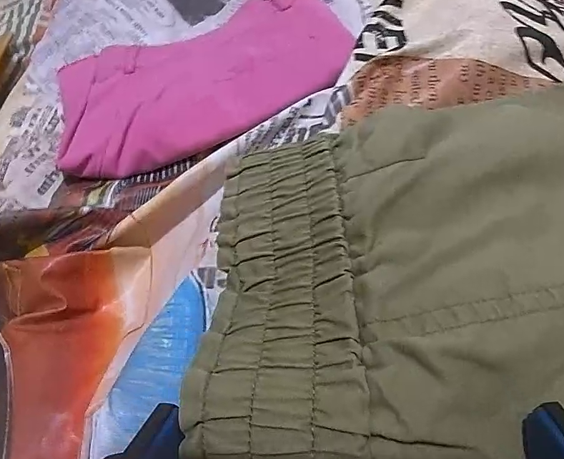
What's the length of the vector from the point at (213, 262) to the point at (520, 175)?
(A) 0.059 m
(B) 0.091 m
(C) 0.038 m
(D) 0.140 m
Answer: D
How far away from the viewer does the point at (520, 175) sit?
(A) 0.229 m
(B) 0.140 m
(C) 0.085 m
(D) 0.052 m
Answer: B
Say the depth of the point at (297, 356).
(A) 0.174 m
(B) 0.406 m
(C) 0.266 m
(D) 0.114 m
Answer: D
